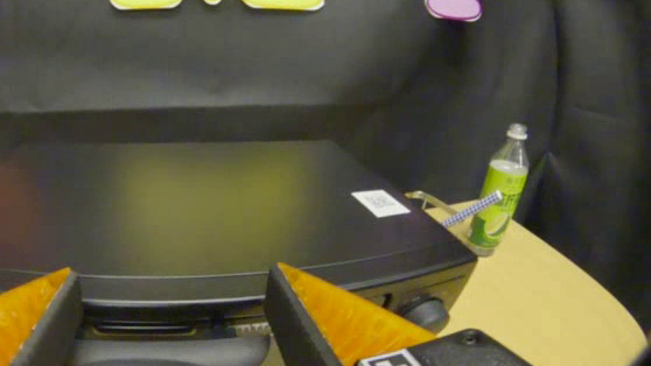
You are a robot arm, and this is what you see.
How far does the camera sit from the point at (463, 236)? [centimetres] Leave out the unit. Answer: 55.7
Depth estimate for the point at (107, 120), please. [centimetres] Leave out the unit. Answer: 46.0
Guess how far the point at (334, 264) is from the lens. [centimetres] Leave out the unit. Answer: 19.3
